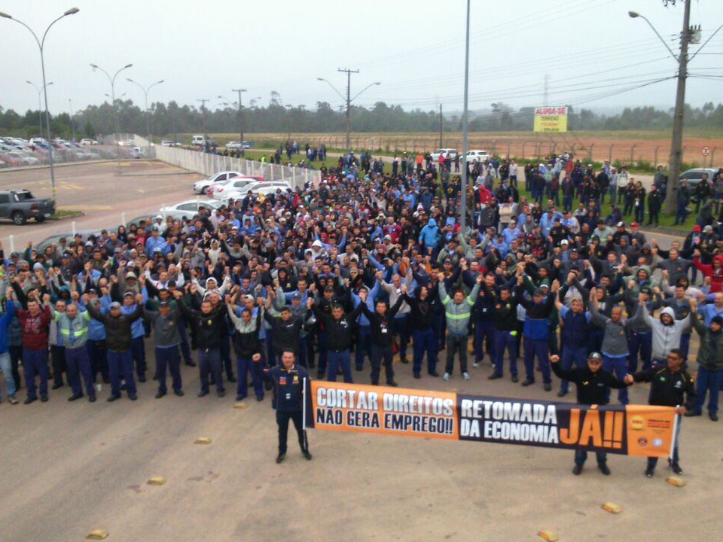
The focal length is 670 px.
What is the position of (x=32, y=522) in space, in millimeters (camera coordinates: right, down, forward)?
(-3473, 2655, 7274)

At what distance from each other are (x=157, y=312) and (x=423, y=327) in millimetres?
4227

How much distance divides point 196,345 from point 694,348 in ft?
29.1

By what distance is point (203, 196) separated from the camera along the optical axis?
3972cm

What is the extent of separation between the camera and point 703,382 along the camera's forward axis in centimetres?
883

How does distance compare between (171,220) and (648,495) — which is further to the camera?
(171,220)

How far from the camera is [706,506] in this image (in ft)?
22.3

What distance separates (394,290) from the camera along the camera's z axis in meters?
11.2

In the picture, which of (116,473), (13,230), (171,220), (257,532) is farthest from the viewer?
(13,230)

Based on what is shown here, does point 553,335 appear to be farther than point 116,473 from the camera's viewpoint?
Yes

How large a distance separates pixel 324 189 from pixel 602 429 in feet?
62.6

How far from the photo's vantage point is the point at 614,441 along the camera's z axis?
736 centimetres

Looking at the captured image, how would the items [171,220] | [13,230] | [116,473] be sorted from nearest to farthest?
1. [116,473]
2. [171,220]
3. [13,230]

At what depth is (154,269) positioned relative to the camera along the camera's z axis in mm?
13059

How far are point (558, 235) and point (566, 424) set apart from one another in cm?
875

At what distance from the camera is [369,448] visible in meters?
8.52

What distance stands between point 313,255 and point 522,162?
34.1 metres

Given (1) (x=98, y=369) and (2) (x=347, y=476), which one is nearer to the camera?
(2) (x=347, y=476)

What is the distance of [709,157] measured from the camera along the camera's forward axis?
51368 millimetres

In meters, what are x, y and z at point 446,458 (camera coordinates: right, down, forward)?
(1.04, 2.30, 8.16)

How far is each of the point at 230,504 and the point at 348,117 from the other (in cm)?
4240

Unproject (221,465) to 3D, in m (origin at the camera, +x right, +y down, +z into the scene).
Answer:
(-1.70, 2.38, 8.27)

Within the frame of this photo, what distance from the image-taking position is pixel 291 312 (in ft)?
34.1
